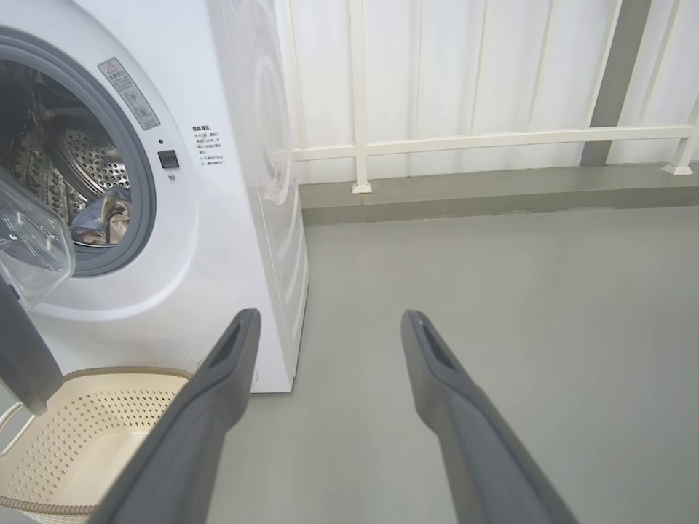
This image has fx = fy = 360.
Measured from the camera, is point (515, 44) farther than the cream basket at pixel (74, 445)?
yes
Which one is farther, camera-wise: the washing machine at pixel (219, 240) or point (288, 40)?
point (288, 40)
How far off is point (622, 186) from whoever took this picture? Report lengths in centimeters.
129.7
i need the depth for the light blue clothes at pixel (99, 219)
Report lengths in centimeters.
59.6
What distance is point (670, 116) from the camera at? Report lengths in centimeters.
131.0
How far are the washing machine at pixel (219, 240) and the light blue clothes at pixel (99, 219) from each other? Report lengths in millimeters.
279
